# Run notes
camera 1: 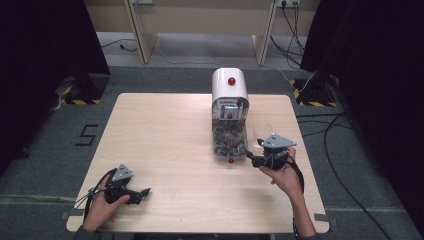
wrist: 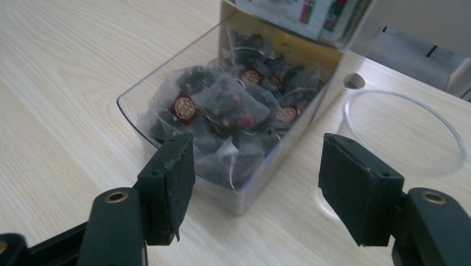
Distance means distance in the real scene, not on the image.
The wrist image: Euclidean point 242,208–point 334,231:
0.079 metres
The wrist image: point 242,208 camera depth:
0.183 metres
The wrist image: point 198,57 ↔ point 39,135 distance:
0.169 metres
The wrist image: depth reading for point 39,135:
0.229 metres
